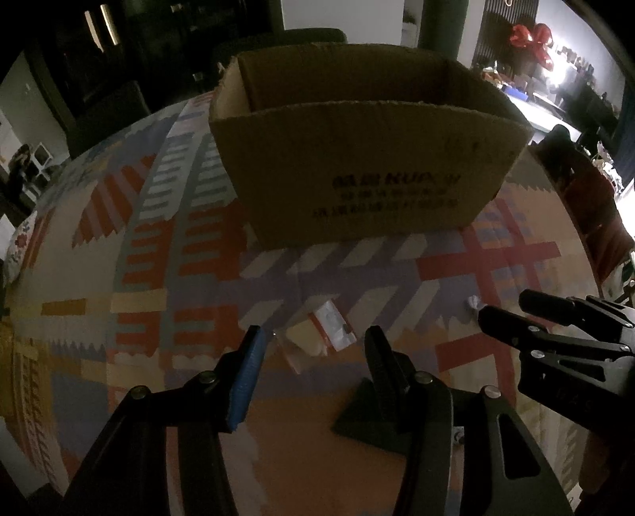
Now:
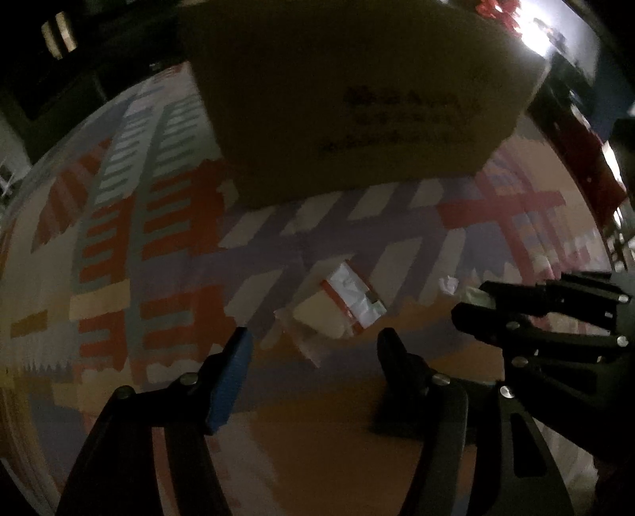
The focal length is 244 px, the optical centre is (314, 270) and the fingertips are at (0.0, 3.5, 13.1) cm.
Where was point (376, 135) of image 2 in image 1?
[362, 205]
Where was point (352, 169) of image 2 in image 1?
[345, 228]
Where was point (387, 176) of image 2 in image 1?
[378, 231]
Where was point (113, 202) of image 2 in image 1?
[155, 221]
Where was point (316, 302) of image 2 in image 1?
[303, 327]
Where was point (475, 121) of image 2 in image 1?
[454, 190]
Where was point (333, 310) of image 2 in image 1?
[315, 335]
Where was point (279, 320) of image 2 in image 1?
[276, 336]
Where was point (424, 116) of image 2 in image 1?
[404, 190]
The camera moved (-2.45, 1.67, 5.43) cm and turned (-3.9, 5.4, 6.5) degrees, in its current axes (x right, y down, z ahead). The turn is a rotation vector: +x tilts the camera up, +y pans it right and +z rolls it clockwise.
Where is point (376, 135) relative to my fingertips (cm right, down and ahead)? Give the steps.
In image 1: (362, 205)
Lens distortion: too large to triangulate
Estimated depth ≈ 13.2 cm
Right of the camera ≈ 3.9 cm
Down from the camera ≈ -8.4 cm
Offset = (right, down, depth) - fingertips = (3.9, -8.4, 13.2) - (0.0, 3.5, 13.1) = (3.9, -11.9, 0.1) cm
Between the fingers? no
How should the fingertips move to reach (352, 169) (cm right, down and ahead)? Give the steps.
In image 1: (345, 228)
Lens distortion: too large to triangulate
Estimated depth ≈ 16.1 cm
Right of the camera ≈ 2.7 cm
Down from the camera ≈ -7.1 cm
Offset = (right, down, depth) - fingertips = (2.7, -7.1, 16.1) - (0.0, 3.5, 13.1) = (2.7, -10.6, 3.0) cm
Between the fingers? no
